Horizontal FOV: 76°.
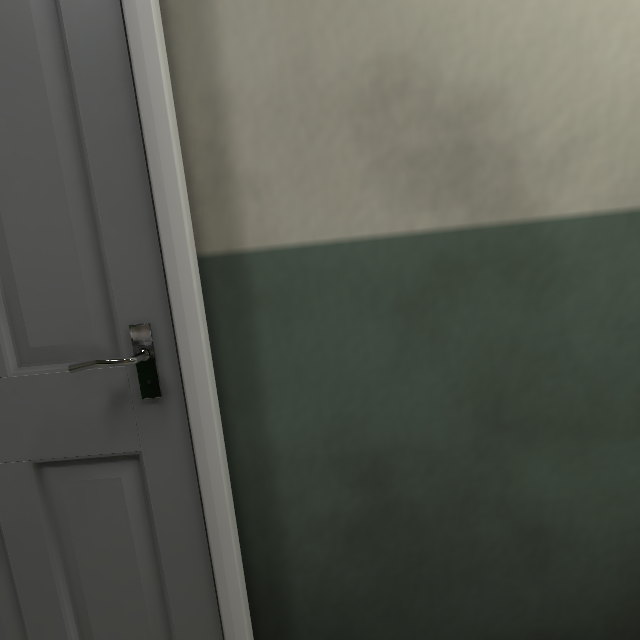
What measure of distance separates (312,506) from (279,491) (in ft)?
0.28

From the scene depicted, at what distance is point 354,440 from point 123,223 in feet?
2.14

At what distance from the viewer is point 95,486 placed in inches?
33.56

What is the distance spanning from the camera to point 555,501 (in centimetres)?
93.7

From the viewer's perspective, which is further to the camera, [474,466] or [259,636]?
[259,636]

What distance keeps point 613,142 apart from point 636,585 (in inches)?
39.35

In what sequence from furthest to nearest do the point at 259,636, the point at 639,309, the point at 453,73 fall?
the point at 259,636
the point at 639,309
the point at 453,73

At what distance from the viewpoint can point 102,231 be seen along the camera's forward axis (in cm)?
76.4

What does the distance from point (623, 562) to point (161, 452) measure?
1.08 metres

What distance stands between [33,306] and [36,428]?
24.9 cm

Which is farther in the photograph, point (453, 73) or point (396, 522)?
point (396, 522)

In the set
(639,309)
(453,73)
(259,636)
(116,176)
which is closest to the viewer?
(116,176)

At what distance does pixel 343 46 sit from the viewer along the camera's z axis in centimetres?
79.9

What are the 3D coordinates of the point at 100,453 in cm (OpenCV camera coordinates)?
(-44.7, 27.2, 83.6)

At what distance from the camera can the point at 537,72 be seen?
31.35 inches

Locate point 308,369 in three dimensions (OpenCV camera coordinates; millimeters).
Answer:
(-25, 109, 904)

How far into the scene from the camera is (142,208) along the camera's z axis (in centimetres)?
75.5

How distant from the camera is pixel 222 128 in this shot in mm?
830

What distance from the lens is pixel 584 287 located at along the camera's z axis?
2.817 feet

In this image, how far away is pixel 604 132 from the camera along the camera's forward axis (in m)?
0.81

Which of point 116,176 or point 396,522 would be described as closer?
point 116,176

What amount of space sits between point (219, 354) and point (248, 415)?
0.502 feet

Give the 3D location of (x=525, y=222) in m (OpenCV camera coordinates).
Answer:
(0.421, -0.200, 0.841)
